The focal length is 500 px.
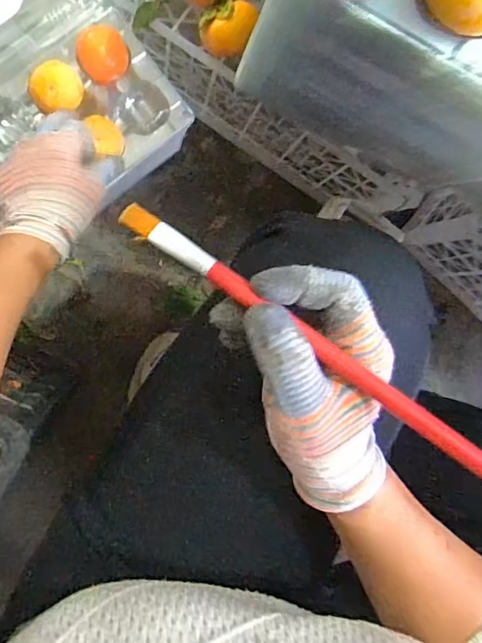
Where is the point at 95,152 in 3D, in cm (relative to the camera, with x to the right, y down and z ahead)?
(-14.6, -17.3, 47.8)

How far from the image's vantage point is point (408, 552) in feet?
1.020

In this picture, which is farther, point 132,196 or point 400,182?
point 132,196

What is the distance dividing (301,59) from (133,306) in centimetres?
39.6

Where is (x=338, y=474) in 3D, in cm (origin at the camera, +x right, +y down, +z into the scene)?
(5.2, 7.8, 28.4)

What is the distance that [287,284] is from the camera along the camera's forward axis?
248 millimetres

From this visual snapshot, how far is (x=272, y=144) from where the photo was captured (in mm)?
667

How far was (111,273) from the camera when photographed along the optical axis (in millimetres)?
684

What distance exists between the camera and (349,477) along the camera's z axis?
0.945ft

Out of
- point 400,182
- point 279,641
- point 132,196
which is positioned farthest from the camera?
point 132,196

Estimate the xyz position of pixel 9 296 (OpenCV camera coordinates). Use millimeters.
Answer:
(-174, -23, 373)

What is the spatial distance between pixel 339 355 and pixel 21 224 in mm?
291

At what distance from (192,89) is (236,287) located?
486 millimetres

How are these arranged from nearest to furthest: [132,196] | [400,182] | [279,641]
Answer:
[279,641] → [400,182] → [132,196]

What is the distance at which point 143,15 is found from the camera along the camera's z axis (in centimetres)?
50.7

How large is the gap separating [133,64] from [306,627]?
0.498 meters

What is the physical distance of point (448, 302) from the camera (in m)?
0.783

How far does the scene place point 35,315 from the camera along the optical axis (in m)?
0.678

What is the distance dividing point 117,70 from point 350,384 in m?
0.406

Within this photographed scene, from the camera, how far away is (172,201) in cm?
70.5

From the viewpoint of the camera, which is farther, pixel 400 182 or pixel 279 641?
pixel 400 182

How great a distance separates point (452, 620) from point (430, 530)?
0.046 m
